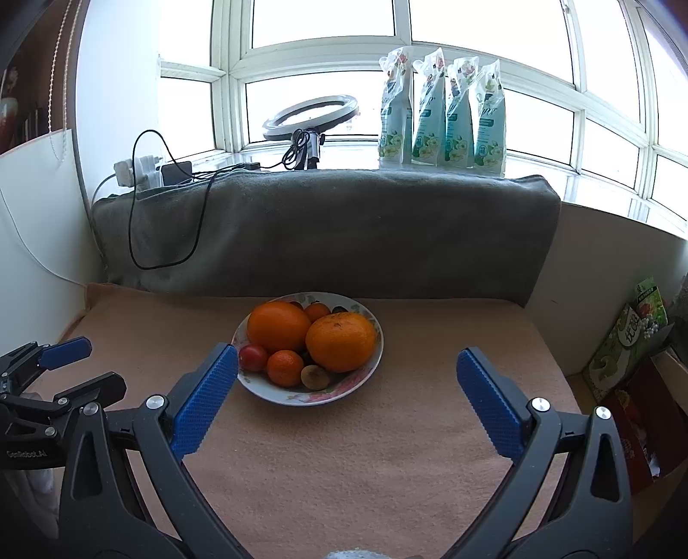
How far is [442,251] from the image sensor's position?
1.079ft

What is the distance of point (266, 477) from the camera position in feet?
0.578

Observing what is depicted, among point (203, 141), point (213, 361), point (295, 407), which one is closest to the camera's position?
point (213, 361)

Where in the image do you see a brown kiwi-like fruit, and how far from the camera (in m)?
(314, 377), 0.245 m

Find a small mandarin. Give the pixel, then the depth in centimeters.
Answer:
(284, 367), 25.1 centimeters

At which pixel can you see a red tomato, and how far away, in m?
(254, 357), 0.256 m

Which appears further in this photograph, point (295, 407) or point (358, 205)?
point (358, 205)

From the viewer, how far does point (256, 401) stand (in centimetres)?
25.1

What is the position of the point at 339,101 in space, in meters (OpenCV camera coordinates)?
(-0.017, -0.451, 0.602)

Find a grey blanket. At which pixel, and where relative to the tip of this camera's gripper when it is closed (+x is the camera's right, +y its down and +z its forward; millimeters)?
(326, 232), offset (-24, -84, 194)

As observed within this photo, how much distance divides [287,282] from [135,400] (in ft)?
0.903

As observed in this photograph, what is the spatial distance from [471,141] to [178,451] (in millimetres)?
539

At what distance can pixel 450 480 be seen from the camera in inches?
6.45

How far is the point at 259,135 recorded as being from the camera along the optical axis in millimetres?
1001

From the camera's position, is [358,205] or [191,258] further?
[191,258]

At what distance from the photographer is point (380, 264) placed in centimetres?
34.6

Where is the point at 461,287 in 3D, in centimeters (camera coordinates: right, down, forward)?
(16.8, 2.4, 36.0)

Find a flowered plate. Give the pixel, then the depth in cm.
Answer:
(344, 389), 23.9 cm

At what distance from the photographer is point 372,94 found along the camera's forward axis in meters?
0.885

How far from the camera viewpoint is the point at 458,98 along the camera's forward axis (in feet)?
1.218

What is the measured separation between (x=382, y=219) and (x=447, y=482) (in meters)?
0.292

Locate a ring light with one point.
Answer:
(310, 115)

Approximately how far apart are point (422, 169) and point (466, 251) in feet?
0.641
